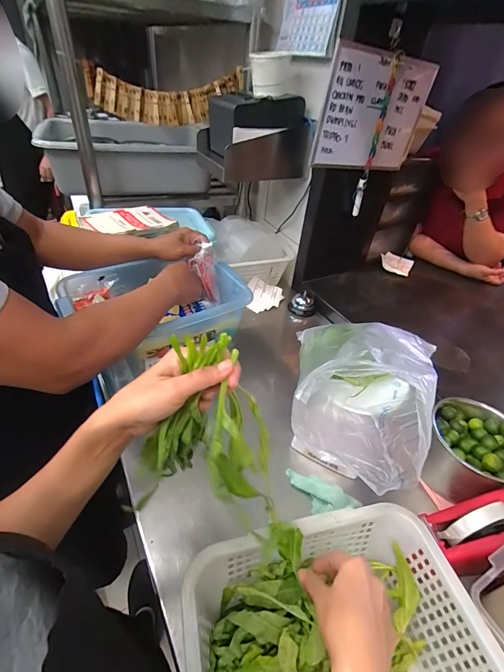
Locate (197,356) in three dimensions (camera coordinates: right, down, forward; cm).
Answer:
(-4.8, 1.8, 29.5)

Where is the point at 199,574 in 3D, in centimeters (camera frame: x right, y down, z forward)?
(-5.7, 25.7, 36.0)

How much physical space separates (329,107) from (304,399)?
655mm

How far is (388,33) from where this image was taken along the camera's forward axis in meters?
0.68

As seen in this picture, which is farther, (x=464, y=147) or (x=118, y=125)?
(x=118, y=125)

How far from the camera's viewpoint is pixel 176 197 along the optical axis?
104.6 cm

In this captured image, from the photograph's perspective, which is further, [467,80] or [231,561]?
[467,80]

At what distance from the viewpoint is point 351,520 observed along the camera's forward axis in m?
0.42

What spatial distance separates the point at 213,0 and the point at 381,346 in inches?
36.17

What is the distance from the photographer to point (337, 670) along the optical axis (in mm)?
241

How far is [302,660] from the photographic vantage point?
32.0 centimetres

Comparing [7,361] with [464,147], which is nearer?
[7,361]

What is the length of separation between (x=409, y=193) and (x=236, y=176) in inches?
22.48

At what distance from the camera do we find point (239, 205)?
3.660 feet

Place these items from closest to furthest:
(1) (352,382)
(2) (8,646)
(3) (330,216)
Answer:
(2) (8,646)
(1) (352,382)
(3) (330,216)

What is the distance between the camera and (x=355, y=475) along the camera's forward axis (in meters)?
0.57

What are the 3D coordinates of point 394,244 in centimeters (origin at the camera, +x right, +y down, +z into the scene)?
(51.0, -32.6, 119.2)

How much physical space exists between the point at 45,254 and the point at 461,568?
86.4 centimetres

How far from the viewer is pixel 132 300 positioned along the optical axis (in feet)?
1.65

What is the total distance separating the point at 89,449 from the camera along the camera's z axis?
29.2cm

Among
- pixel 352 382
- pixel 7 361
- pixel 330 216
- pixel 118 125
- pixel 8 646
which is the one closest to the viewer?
pixel 8 646

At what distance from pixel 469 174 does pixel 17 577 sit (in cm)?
129.8

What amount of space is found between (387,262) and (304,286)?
0.33m
